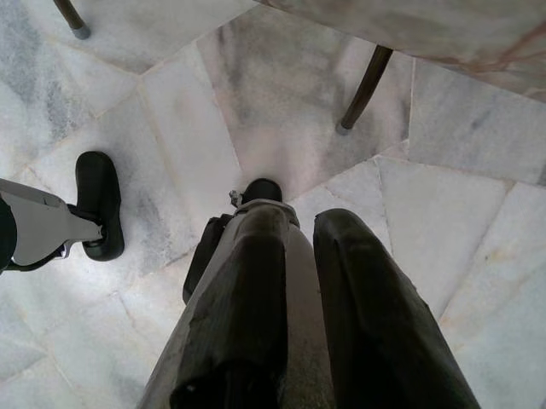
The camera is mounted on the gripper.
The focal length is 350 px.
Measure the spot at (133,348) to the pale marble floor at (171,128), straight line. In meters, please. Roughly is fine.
0.44 m
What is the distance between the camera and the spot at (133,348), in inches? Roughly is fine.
26 in
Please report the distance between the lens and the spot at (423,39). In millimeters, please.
283 mm
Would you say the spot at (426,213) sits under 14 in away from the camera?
no
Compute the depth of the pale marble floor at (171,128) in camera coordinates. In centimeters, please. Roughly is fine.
61 cm
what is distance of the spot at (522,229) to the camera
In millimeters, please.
620 mm
